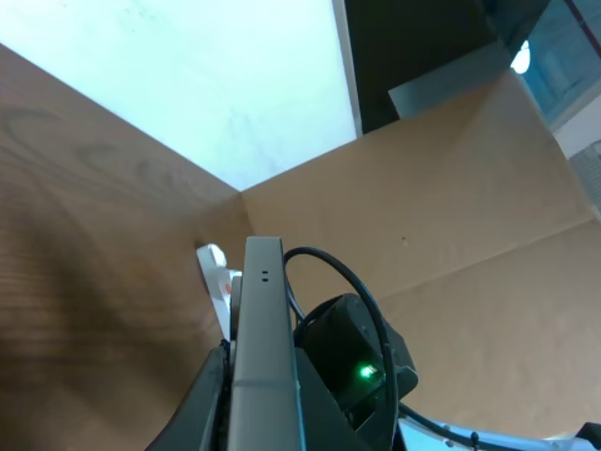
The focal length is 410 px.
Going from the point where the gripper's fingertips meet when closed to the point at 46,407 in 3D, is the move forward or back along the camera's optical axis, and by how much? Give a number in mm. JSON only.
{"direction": "forward", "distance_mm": 204}

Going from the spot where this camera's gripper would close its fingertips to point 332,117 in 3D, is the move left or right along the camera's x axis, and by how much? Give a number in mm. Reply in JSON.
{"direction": "right", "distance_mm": 76}

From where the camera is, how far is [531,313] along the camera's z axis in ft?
3.189

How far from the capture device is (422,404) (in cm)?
97.4

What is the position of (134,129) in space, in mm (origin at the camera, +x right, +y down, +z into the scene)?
(-272, -157, 646)

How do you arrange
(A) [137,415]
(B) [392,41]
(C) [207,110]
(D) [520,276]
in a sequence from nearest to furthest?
1. (A) [137,415]
2. (C) [207,110]
3. (D) [520,276]
4. (B) [392,41]

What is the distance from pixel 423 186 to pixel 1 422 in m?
0.976

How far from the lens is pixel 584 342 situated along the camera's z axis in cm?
94.4

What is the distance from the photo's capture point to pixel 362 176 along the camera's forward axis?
3.559 ft

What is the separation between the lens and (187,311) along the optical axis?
1.918 ft

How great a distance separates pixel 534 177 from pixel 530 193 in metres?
0.042

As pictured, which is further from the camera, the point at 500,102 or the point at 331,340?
the point at 500,102

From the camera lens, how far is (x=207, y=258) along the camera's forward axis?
2.271 ft

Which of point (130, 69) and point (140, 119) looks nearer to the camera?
point (130, 69)

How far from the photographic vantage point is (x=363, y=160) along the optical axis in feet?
3.577

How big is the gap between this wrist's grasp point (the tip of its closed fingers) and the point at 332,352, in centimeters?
15.8

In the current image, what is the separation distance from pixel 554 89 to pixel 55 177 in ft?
12.913

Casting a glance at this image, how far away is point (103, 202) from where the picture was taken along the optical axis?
1.577 feet

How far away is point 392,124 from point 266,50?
1.891 feet

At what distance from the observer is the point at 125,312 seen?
44.3cm

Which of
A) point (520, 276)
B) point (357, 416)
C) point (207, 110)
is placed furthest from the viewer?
point (520, 276)

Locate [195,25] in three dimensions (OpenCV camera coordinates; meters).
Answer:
(-0.131, -0.248, 0.496)

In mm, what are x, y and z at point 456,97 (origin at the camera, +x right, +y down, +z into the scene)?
(402, -334, 1085)

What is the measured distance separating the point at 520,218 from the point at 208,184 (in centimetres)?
74.4

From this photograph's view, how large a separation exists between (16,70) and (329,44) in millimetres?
437

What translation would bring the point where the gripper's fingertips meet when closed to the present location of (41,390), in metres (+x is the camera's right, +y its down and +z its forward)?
(-0.194, 0.095, 0.206)
